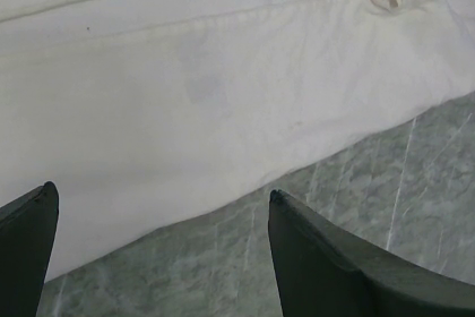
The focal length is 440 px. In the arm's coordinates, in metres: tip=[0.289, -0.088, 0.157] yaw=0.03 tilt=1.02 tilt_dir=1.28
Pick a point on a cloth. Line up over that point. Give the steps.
Cloth: at (170, 97)
Spot straight below the gripper: (68, 185)
Gap right in the picture ≈ 0.068 m
Gap up in the picture ≈ 0.060 m
Picture right, in the arm's axes = (cos(yaw), sin(yaw)) = (cos(0.03), sin(0.03)) = (1.000, 0.030)
Picture up, in the arm's axes = (-sin(yaw), cos(yaw)) = (-0.030, 1.000)
Move = gap right × picture right + gap up × picture up = 0.068 × (1.000, 0.030) + 0.060 × (-0.030, 1.000) = (0.066, 0.062) m
Target = tip + move = (0.289, -0.088) + (0.066, 0.062) = (0.355, -0.026) m
Length of the move = √(0.066² + 0.062²) = 0.091 m
Lined up to begin with (within 0.02 m)? 0.091 ≥ 0.02, so no
